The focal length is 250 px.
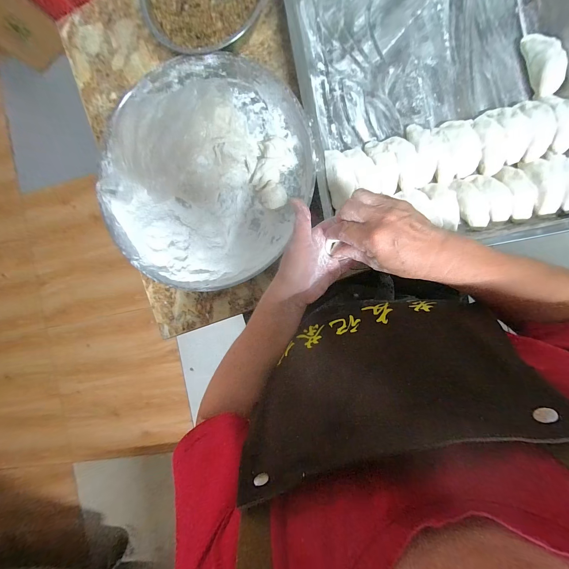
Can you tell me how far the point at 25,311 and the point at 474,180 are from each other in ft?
5.938

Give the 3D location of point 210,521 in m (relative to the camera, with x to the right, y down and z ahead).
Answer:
(-0.058, 0.186, 0.201)

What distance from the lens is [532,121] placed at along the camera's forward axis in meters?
0.360

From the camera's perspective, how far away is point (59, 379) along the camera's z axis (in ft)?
3.790

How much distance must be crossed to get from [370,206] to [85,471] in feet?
4.975

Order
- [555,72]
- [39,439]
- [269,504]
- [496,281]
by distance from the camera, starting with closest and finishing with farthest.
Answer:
[269,504], [496,281], [555,72], [39,439]

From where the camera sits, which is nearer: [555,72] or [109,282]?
[555,72]

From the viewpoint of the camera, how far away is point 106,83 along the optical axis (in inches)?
20.30

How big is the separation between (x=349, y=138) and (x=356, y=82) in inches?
3.71

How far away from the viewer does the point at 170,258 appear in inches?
18.97

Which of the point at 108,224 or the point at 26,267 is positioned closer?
the point at 108,224

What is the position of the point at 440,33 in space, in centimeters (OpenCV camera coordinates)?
(25.2, -40.5, 40.7)

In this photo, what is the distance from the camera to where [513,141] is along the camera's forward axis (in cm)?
37.2

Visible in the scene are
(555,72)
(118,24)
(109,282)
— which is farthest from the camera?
(109,282)

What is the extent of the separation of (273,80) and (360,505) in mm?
542

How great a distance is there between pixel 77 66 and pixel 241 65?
1.225ft

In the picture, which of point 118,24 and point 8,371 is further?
point 8,371

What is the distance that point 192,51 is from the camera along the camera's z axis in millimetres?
426

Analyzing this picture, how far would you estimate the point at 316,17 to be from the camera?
1.435ft

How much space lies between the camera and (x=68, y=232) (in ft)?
3.523

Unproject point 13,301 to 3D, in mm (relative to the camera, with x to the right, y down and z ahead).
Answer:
(-1317, 82, 1241)

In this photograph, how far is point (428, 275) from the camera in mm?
262

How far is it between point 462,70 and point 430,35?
7.9 centimetres
